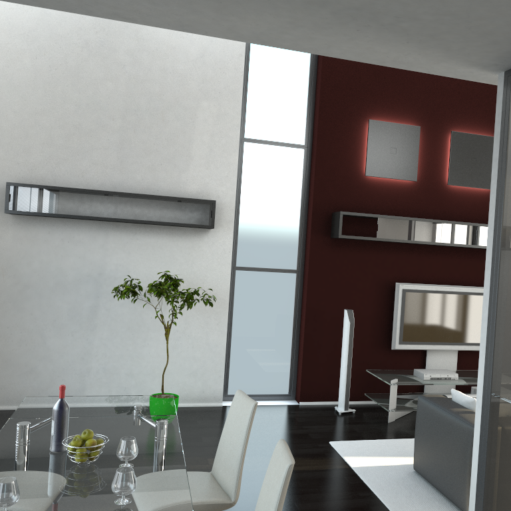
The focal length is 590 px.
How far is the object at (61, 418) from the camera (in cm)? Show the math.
Edges: (62, 384), (58, 452)
Physical span ≈ 33.8 cm
Span in the image = √((62 - 58)² + (452 - 384)²) = 68 px
Distance = focal length · physical span / span in the image = 590 · 33.8 / 68 = 293.3 cm
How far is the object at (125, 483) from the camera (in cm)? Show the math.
Edges: (129, 465), (117, 504)
Physical span ≈ 16.9 cm
Span in the image = √((129 - 117)² + (504 - 465)²) = 41 px
Distance = focal length · physical span / span in the image = 590 · 16.9 / 41 = 243.2 cm
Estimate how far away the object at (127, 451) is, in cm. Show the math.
Edges: (127, 436), (127, 466)
Physical span ≈ 14.2 cm
Span in the image = 466 - 436 = 30 px
Distance = focal length · physical span / span in the image = 590 · 14.2 / 30 = 279.3 cm
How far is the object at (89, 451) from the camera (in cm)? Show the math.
Edges: (62, 444), (108, 441)
Physical span ≈ 21.8 cm
Span in the image = √((108 - 62)² + (444 - 441)²) = 46 px
Distance = focal length · physical span / span in the image = 590 · 21.8 / 46 = 279.6 cm
